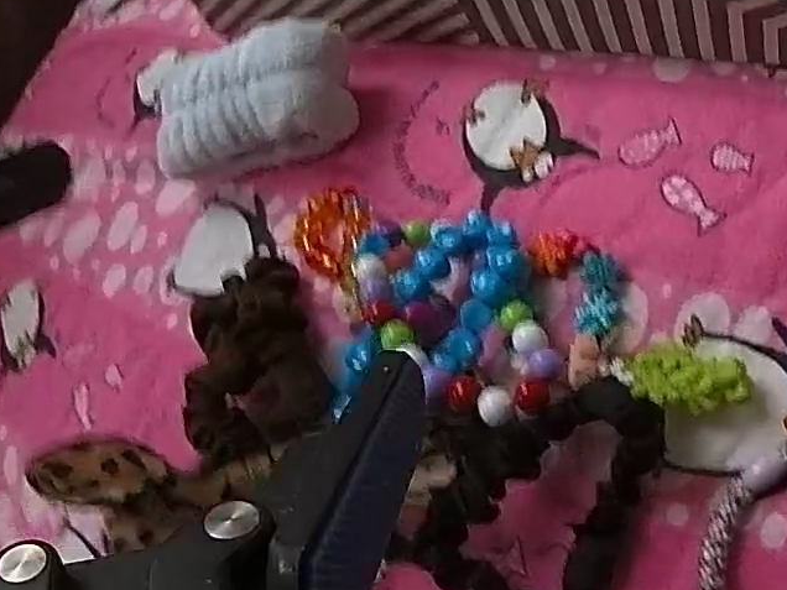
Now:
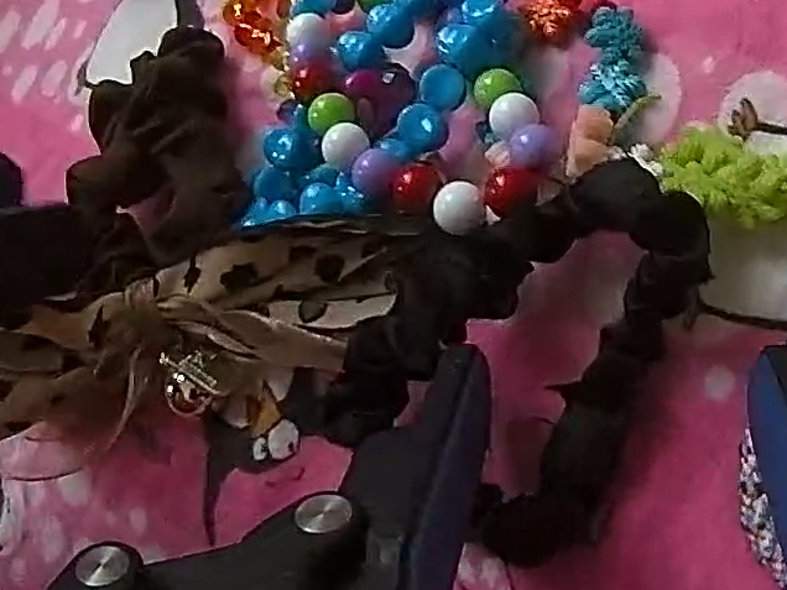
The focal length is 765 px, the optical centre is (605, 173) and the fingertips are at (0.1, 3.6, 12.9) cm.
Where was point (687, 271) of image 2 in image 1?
[649, 450]
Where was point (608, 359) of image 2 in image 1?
[602, 504]
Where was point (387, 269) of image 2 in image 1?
[448, 449]
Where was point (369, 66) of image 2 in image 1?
[420, 298]
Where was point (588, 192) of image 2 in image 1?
[583, 401]
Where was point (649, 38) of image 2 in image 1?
[624, 272]
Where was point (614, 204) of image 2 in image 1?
[601, 409]
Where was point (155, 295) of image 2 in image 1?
[271, 468]
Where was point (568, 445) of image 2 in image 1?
[579, 563]
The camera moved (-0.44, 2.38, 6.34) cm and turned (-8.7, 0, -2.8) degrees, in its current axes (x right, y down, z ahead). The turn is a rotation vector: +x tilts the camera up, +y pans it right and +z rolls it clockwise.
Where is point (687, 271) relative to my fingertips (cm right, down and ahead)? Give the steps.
Match in image 1: (649, 450)
Lens distortion: too large to triangulate
Estimated depth ≈ 12.2 cm
Right of the camera = (x - centre x) · depth / focal length = (687 - 605) · 12.2 / 765 = 1.3 cm
Down from the camera = (y - centre y) · depth / focal length = (271 - 173) · 12.2 / 765 = 1.6 cm
From the fingertips = (right, down, depth) - fingertips = (1.3, 1.6, 12.2) - (0.1, 3.6, 12.9) = (1.2, -2.0, -0.7) cm
Would the fingertips close on that exact spot? no
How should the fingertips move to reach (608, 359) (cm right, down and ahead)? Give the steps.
Match in image 1: (602, 504)
Lens distortion: large, but it mostly cancels out here
Without the rotation = (602, 504) rotated by (8.7, 0, 2.8) degrees = (590, 373)
Disparity in x = 590 - 608 = -18 px
Pixels from centre = 590 - 605 = -15 px
Depth = (focal length · move right - pixels from centre · move ahead) / disparity = (765 · (-0.44) - (-15) · 6.34) / (-18) = (-336.6 - (-95.1)) / (-18) = -241.5 / (-18) = 13.4 cm
Right of the camera = (x - centre x) · depth / focal length = (608 - 605) · 13.4 / 765 = 0.1 cm
Down from the camera = (y - centre y) · depth / focal length = (359 - 173) · 13.4 / 765 = 3.3 cm
From the fingertips = (right, down, depth) - fingertips = (0.1, 3.3, 13.4) - (0.1, 3.6, 12.9) = (0.0, -0.3, 0.5) cm
Would the fingertips close on that exact spot? maybe
